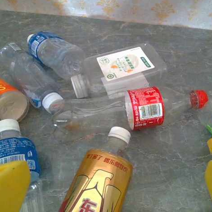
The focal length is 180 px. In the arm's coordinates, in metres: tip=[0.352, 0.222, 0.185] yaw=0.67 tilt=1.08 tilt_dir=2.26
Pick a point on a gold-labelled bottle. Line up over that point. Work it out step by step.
Gold-labelled bottle: pixel (104, 176)
Where the gripper would land: (120, 199)
Offset right in the image ≈ -0.018 m
Offset up in the image ≈ 0.021 m
Image right, in the arm's axes = (cos(yaw), sin(yaw)) = (cos(0.67), sin(0.67)) = (0.784, 0.621)
Image up, in the arm's axes = (-sin(yaw), cos(yaw)) = (-0.621, 0.784)
Move = offset right * image right + offset up * image up = -0.018 * (0.784, 0.621) + 0.021 * (-0.621, 0.784) = (-0.027, 0.005) m
Goal = tip + move = (0.352, 0.222) + (-0.027, 0.005) = (0.325, 0.227) m
Distance to move = sqrt((-0.027)^2 + 0.005^2) = 0.027 m
Lined up before moving (within 0.02 m)? 0.027 >= 0.02, so no
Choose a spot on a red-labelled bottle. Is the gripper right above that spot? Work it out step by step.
Red-labelled bottle: pixel (144, 109)
Where the gripper would land: (120, 199)
Offset right in the image ≈ 0.035 m
Offset up in the image ≈ 0.112 m
Image right, in the arm's axes = (cos(yaw), sin(yaw)) = (cos(0.67), sin(0.67)) = (0.784, 0.621)
Image up, in the arm's axes = (-sin(yaw), cos(yaw)) = (-0.621, 0.784)
Move = offset right * image right + offset up * image up = 0.035 * (0.784, 0.621) + 0.112 * (-0.621, 0.784) = (-0.042, 0.110) m
Goal = tip + move = (0.352, 0.222) + (-0.042, 0.110) = (0.310, 0.332) m
Distance to move = sqrt((-0.042)^2 + 0.110^2) = 0.118 m
Lined up (within 0.02 m)? 0.118 >= 0.02, so no
